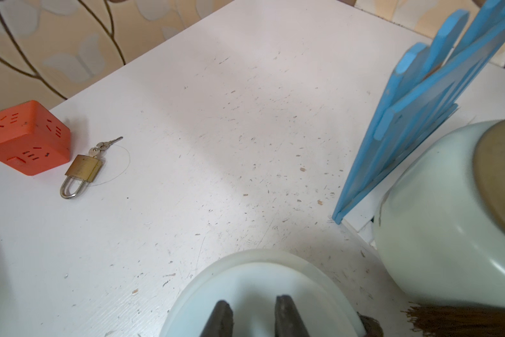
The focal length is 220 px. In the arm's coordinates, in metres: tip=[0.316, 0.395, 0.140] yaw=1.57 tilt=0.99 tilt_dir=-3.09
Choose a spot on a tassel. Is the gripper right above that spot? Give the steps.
Tassel: at (467, 325)
Going straight down, the gripper lands at: (253, 312)
Error right in the image ≈ 0.123 m
Error up in the image ≈ -0.004 m
Image right, in the arm's axes = (cos(yaw), sin(yaw)) = (cos(1.57), sin(1.57)) = (0.001, 1.000)
Image up, in the arm's axes = (-sin(yaw), cos(yaw)) = (-1.000, 0.001)
Move = error right × image right + error up × image up = 0.123 × (0.001, 1.000) + (-0.004) × (-1.000, 0.001) = (0.004, 0.123) m
New position = tip + move = (0.316, 0.395) + (0.004, 0.123) = (0.320, 0.518) m
Distance to move = √(0.004² + 0.123²) = 0.123 m
Lined up (within 0.02 m)? 0.123 ≥ 0.02, so no
